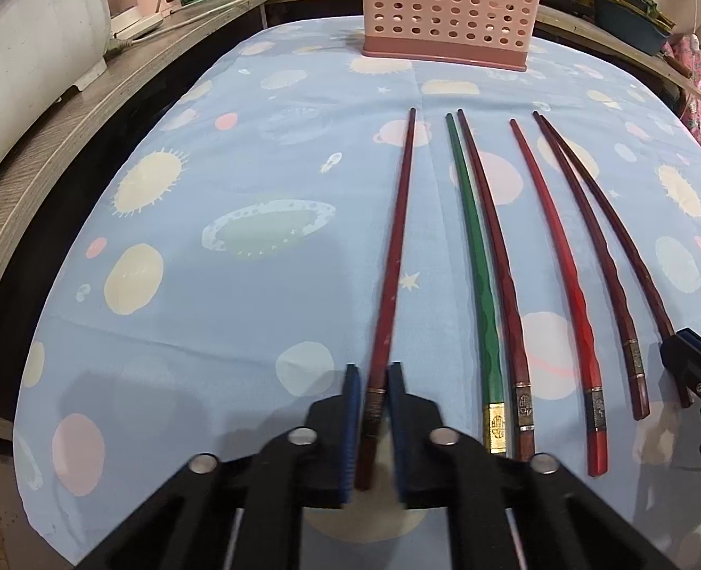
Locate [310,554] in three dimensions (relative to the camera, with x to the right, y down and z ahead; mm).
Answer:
(-18, 104, 94)

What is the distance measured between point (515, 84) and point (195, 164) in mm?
296

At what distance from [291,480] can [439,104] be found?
0.858 ft

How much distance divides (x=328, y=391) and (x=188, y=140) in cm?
22.9

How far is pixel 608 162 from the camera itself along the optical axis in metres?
0.188

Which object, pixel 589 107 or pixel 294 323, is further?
pixel 589 107

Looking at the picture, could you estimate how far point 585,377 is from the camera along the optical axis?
0.116 metres

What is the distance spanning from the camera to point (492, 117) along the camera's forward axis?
21.5cm

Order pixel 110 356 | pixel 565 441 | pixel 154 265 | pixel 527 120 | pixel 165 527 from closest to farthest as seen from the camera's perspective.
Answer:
pixel 165 527
pixel 565 441
pixel 110 356
pixel 154 265
pixel 527 120

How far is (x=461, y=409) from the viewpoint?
0.119 metres

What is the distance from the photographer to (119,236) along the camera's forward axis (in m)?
0.184

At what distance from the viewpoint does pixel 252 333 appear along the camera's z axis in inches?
5.64

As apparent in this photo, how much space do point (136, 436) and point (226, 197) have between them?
14.5 centimetres

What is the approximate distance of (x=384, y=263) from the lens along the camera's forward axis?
15.6cm

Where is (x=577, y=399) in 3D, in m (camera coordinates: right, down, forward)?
(0.100, 0.051, 0.113)

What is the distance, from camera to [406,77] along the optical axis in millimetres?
254

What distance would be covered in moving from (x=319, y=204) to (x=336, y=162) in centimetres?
3.7

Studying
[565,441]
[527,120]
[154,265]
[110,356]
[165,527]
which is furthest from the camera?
[527,120]

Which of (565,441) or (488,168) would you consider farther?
(488,168)

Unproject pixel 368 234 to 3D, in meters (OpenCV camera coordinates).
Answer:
(0.009, -0.026, 0.165)

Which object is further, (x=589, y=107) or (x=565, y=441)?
(x=589, y=107)

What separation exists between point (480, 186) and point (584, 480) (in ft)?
0.545

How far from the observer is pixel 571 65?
29.9 centimetres
